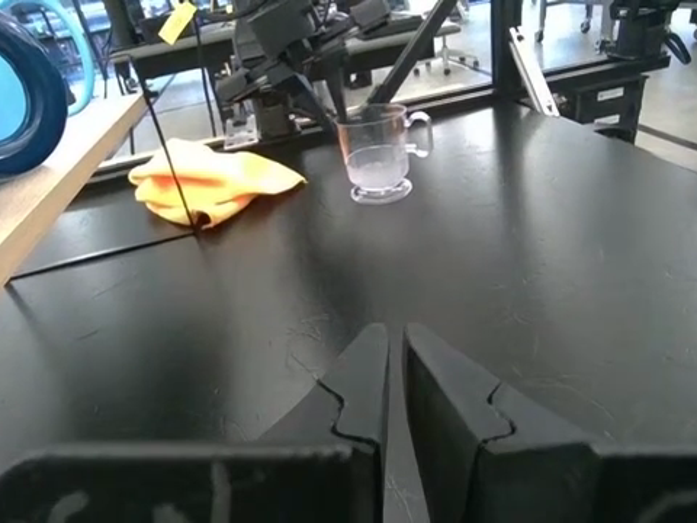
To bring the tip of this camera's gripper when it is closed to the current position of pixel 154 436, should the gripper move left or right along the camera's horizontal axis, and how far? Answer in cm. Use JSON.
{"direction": "left", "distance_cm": 12.4}

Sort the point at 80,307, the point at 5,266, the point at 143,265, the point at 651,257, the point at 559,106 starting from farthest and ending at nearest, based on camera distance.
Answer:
the point at 559,106, the point at 143,265, the point at 80,307, the point at 651,257, the point at 5,266

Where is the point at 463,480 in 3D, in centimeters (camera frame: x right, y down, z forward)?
(1.6, 3.1, 6.5)

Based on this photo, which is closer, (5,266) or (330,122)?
(5,266)

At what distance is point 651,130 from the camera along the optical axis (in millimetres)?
2799

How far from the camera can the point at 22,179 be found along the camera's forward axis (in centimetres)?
23.1

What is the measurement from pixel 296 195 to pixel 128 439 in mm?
328

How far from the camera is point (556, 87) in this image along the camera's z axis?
2.469 feet

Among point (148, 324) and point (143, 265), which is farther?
point (143, 265)

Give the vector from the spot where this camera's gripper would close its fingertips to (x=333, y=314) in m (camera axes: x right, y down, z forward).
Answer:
(-0.022, 0.018, 0.233)

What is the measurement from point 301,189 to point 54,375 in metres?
0.32

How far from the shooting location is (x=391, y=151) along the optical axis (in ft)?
1.56

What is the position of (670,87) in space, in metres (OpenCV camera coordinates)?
(2.342, -1.264, 3.380)

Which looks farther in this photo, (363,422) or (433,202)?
(433,202)

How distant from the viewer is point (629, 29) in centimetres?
75.3

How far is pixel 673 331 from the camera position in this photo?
272 millimetres

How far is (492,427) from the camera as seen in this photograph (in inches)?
2.39

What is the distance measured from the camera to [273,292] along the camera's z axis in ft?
1.24

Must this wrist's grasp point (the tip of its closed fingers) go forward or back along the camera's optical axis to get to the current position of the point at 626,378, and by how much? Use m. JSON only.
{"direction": "forward", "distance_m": 0.141}

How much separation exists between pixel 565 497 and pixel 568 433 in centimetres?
2.1

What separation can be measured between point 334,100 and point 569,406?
0.35 metres

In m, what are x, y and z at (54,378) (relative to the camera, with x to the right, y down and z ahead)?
(-0.208, 0.083, 0.331)

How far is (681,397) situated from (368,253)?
242 millimetres

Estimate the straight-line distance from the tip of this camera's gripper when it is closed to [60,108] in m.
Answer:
0.17

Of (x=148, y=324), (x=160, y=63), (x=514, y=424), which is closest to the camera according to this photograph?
(x=514, y=424)

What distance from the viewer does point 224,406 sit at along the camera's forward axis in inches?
11.12

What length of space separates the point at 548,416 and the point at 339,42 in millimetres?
444
